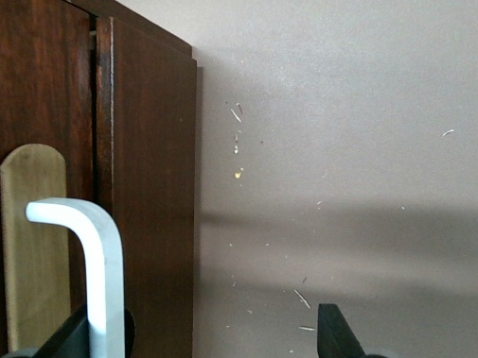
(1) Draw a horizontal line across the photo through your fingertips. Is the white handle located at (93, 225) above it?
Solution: Yes
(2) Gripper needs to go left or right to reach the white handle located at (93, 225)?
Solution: Left
